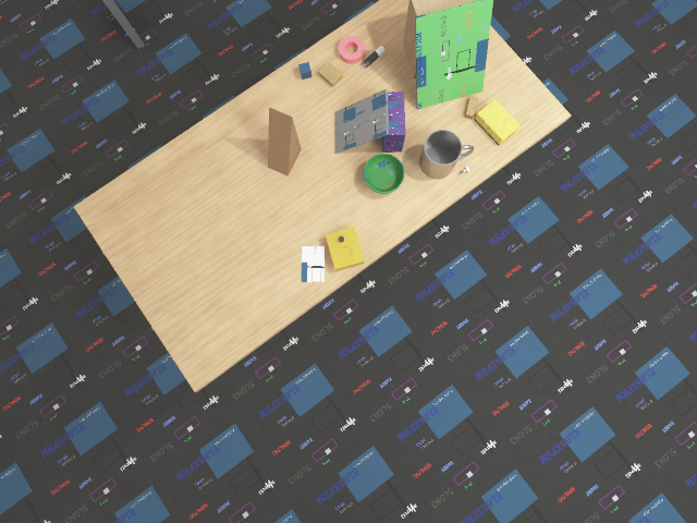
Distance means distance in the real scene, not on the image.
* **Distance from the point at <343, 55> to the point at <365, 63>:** 6.0 cm
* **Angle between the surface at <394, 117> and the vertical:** 90°
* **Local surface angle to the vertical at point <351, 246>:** 83°
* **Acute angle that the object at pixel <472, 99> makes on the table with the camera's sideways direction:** 76°
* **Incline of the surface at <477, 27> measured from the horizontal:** 65°
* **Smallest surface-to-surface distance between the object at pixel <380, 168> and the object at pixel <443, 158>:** 4.6 cm
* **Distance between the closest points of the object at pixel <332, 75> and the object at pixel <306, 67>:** 1.7 cm
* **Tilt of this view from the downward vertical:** 10°
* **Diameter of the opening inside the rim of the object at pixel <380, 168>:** 9.3 cm
